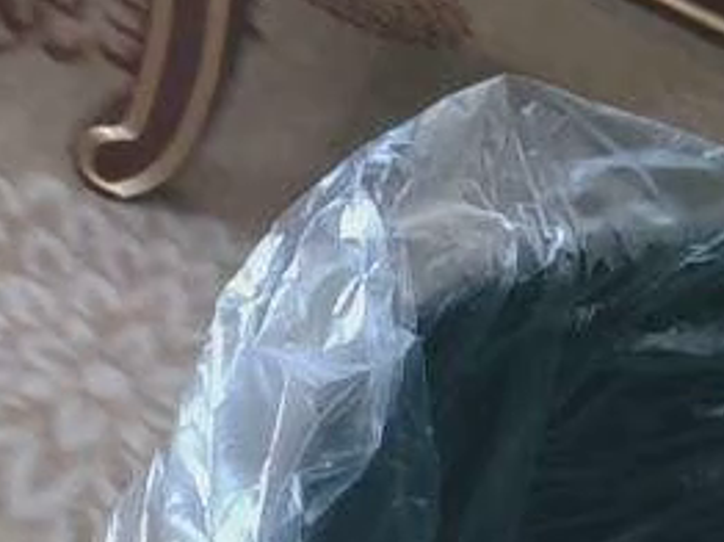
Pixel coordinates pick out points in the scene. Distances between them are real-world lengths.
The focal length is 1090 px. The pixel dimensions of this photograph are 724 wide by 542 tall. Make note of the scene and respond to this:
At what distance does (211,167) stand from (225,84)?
14.3 centimetres

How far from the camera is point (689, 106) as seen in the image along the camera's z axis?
1535 millimetres

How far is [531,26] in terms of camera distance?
1.538 meters

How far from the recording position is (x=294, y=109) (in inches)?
42.58

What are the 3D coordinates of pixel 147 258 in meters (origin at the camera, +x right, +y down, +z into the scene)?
(-0.161, -0.009, 0.806)

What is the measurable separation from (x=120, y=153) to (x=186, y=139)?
0.055 metres

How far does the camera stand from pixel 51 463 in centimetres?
62.0

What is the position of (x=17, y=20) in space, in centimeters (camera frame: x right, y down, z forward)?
(-31.9, -23.2, 99.0)

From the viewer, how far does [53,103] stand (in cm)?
91.1

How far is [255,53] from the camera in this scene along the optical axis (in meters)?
1.136

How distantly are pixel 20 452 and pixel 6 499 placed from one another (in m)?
0.038

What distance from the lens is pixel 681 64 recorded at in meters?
1.653

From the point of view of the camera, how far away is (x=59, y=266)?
0.755m

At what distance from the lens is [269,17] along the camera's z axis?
3.982ft

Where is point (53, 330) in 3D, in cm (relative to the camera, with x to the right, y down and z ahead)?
(-20.6, 3.9, 70.6)
